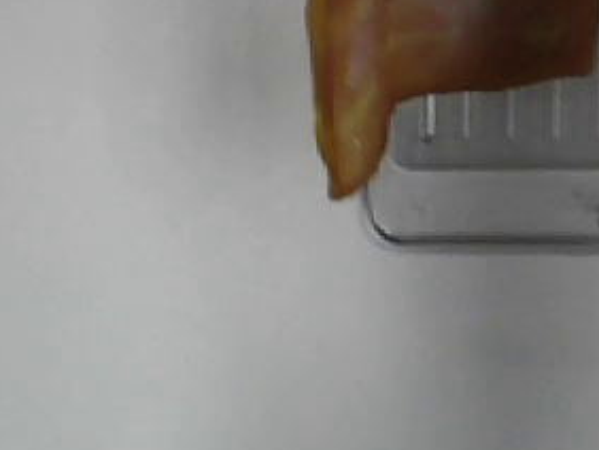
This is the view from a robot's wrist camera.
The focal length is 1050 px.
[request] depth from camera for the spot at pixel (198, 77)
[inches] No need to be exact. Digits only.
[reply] 10
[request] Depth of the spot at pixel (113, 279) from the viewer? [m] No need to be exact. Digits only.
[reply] 0.27
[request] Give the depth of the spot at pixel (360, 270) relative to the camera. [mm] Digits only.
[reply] 269
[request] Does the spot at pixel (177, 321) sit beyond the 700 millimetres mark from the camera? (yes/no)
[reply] no
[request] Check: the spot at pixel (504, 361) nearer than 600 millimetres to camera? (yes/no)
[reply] yes
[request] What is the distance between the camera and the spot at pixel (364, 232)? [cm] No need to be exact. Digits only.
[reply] 27
